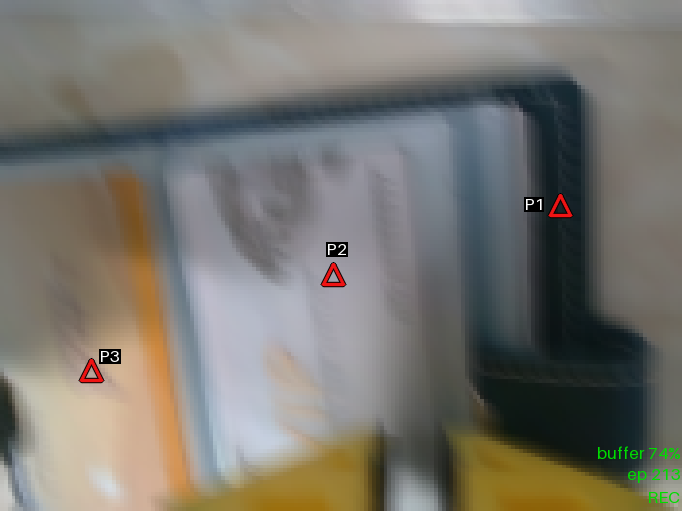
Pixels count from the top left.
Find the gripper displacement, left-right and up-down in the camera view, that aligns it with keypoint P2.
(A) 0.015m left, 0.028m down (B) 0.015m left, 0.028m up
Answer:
B
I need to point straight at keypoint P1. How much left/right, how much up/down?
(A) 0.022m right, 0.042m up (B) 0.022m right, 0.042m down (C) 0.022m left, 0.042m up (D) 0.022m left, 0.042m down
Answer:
A
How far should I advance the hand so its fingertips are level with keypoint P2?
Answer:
0.015m
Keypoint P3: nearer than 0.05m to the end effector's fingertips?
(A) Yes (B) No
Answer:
B
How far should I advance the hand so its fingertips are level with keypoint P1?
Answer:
0.012m
